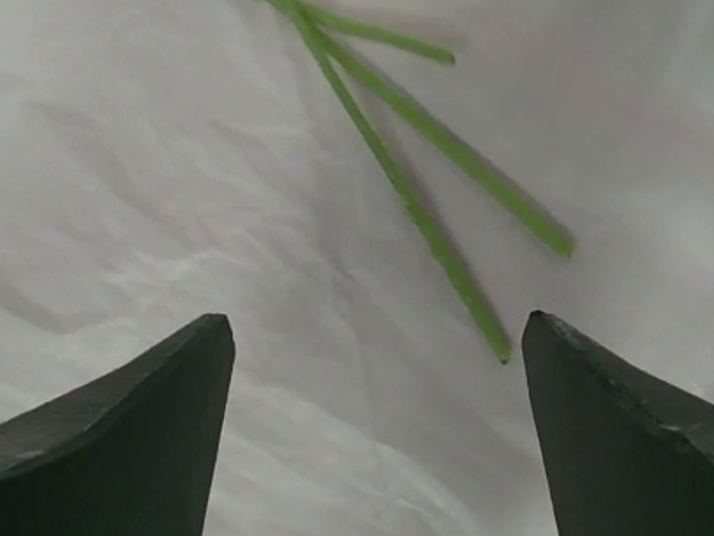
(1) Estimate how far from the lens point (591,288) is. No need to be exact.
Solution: 233 millimetres from the camera.
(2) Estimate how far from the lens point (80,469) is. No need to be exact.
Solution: 78 millimetres from the camera.
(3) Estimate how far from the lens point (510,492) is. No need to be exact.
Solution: 232 millimetres from the camera.
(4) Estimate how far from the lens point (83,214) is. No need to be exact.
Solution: 300 millimetres from the camera.
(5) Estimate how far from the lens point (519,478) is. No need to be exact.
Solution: 232 millimetres from the camera.
